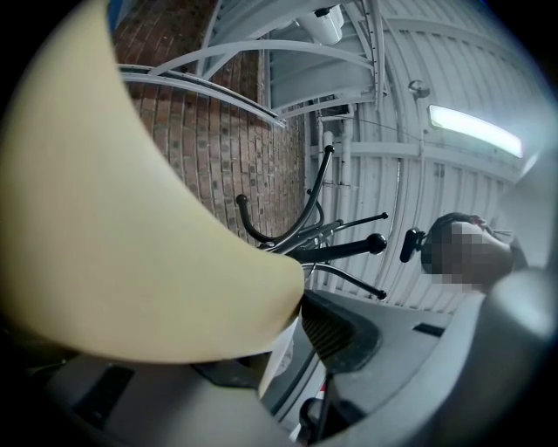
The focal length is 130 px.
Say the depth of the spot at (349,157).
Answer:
Roughly 104.8 centimeters.
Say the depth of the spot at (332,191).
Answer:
Roughly 127.8 centimeters.
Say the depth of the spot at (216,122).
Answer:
Roughly 50.7 centimeters.
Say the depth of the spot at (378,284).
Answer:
Roughly 150.9 centimeters.
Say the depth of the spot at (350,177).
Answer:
Roughly 144.2 centimeters.
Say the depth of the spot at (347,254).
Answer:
Roughly 12.9 centimeters.
